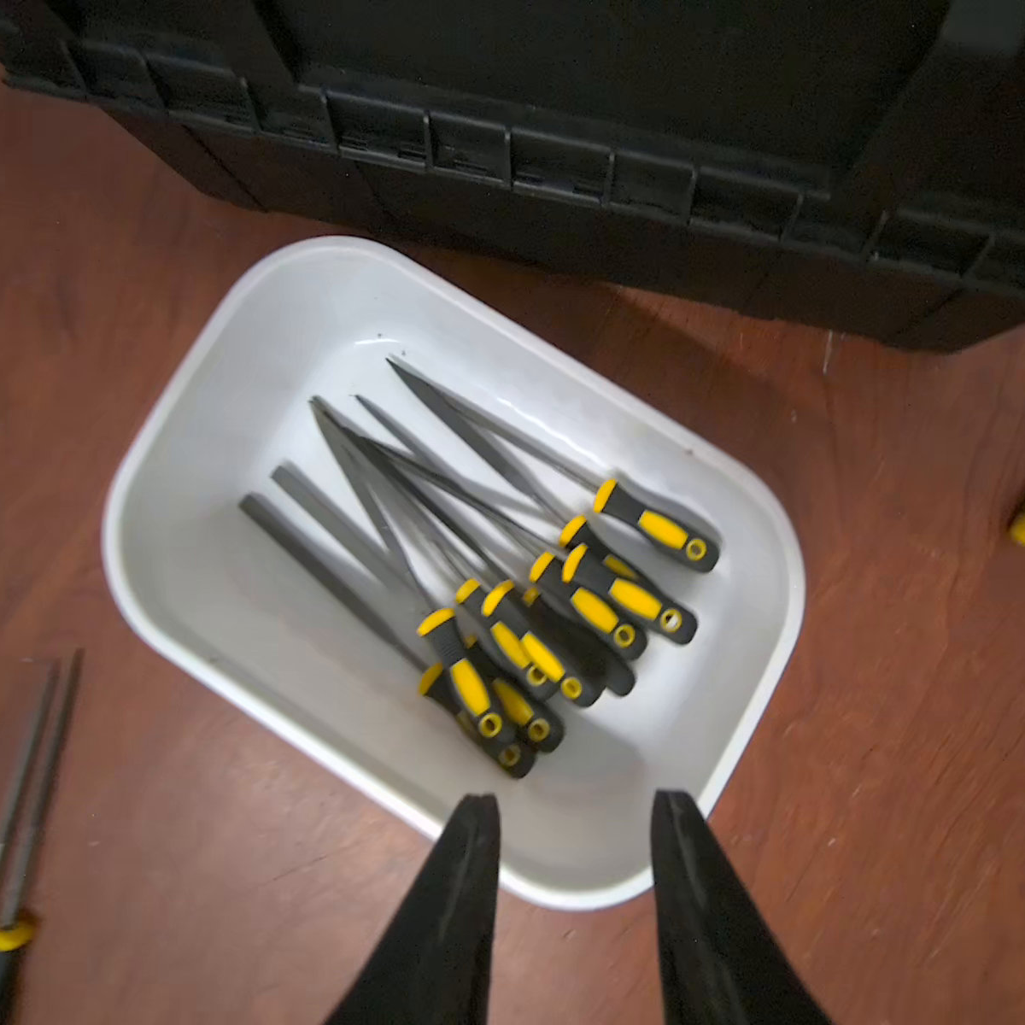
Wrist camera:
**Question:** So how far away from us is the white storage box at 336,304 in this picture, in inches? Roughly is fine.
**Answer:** roughly 10 inches

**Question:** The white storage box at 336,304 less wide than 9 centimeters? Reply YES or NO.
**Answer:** NO

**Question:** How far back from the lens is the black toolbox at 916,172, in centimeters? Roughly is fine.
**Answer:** roughly 14 centimeters

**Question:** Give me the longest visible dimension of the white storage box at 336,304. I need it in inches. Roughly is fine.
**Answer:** roughly 10 inches

